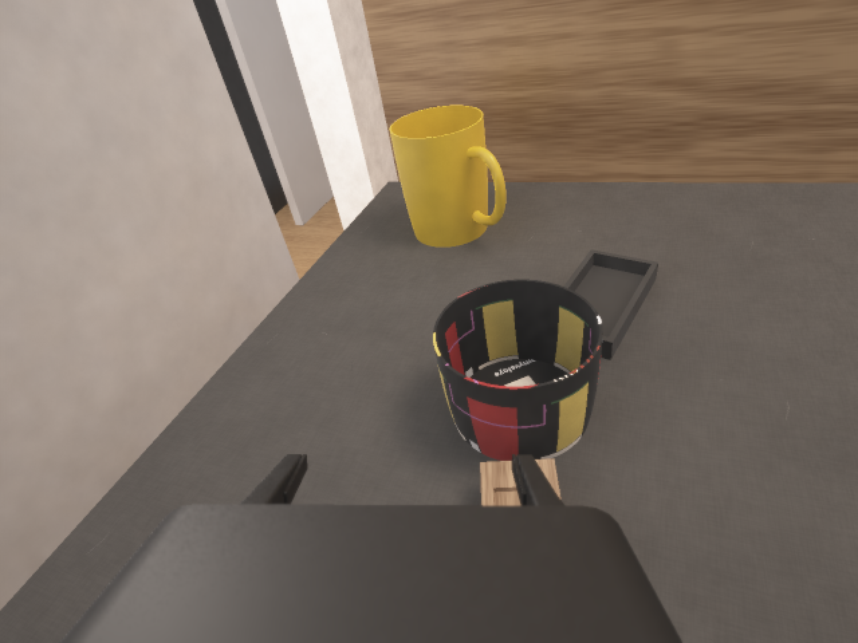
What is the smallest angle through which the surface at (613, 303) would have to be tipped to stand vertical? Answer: around 90°
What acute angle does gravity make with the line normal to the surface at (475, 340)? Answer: around 87°
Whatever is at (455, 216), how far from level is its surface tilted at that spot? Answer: around 86°
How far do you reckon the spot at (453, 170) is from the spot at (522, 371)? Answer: around 213 millimeters
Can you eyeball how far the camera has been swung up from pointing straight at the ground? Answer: around 52°
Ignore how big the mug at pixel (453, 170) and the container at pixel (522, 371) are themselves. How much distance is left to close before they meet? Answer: around 150 millimeters
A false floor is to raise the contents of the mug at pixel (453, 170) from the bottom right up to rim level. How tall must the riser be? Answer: around 116 millimeters
